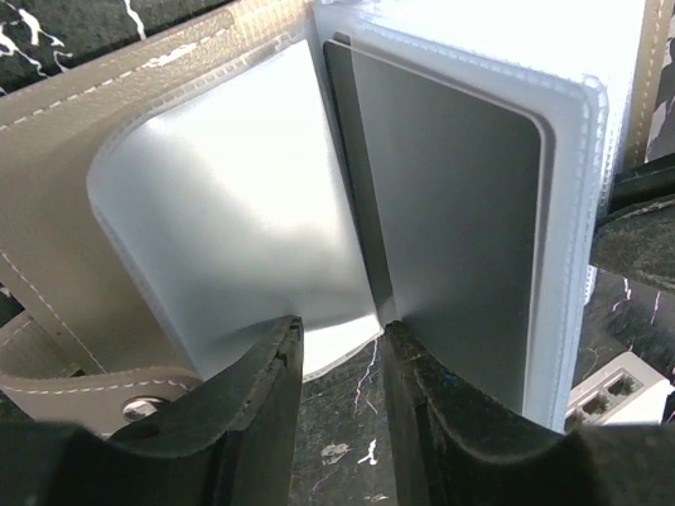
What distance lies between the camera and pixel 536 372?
10.3cm

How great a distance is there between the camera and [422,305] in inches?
5.03

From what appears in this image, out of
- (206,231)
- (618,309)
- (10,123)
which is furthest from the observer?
(618,309)

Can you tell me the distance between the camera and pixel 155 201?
4.41 inches

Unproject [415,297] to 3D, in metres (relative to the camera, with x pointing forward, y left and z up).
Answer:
(0.128, -0.019, -0.010)

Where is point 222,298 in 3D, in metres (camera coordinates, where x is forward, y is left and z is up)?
(0.131, 0.027, -0.011)

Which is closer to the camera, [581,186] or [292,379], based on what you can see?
[581,186]

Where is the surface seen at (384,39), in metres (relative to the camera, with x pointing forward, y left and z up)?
(0.094, -0.008, 0.036)

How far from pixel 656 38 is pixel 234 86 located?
129 mm

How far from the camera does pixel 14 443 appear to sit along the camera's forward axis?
33mm

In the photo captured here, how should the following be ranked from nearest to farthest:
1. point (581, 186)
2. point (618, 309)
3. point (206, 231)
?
point (581, 186) < point (206, 231) < point (618, 309)

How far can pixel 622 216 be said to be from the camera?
13.1 cm

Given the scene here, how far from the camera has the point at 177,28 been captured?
0.330 feet

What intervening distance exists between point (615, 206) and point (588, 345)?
12.0 cm

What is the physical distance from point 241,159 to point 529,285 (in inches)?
2.45

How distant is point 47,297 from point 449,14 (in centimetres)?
10.0

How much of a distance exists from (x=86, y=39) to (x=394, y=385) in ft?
0.288

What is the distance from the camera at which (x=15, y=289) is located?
11.1cm

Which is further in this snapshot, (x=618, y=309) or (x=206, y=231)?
(x=618, y=309)

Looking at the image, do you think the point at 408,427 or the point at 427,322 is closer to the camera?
the point at 408,427

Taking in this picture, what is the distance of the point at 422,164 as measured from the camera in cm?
10.0

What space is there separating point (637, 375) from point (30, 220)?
0.866 feet

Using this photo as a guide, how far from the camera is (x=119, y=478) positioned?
41 mm
